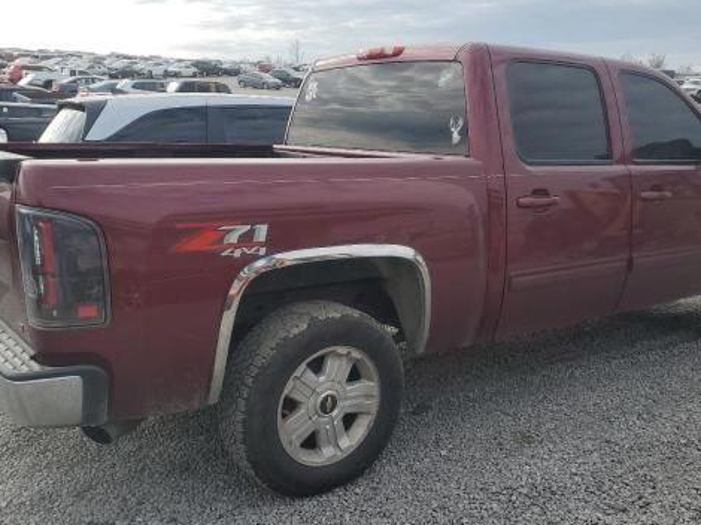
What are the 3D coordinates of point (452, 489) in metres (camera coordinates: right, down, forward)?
(0.44, 0.99, 3.11)

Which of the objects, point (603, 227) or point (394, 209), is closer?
point (394, 209)

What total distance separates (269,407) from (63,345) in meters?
0.79

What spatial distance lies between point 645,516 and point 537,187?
5.14ft

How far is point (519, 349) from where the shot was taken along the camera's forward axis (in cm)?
498

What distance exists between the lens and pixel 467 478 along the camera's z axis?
10.6 ft

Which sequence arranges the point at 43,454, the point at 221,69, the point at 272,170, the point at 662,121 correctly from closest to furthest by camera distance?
the point at 272,170 < the point at 43,454 < the point at 662,121 < the point at 221,69

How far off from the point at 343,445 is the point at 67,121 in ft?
17.9

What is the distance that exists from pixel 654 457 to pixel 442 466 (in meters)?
1.03

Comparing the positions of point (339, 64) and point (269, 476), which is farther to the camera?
point (339, 64)

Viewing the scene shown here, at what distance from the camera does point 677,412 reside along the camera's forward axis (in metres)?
3.90

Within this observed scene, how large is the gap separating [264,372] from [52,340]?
2.47 feet

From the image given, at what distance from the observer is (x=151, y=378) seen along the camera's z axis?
265 cm

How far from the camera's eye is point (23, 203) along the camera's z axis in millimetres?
2433

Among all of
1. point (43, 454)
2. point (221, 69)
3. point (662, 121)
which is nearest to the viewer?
point (43, 454)

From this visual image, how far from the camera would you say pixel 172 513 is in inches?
117

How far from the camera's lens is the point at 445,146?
354cm

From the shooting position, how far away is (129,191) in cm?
248

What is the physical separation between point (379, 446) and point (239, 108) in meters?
5.32

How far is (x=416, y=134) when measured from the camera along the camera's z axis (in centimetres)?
370

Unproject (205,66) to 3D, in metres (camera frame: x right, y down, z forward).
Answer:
(-15.77, -21.33, 81.63)

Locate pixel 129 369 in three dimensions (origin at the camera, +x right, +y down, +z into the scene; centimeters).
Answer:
(-77, 37, 259)

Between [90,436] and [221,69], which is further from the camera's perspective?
[221,69]
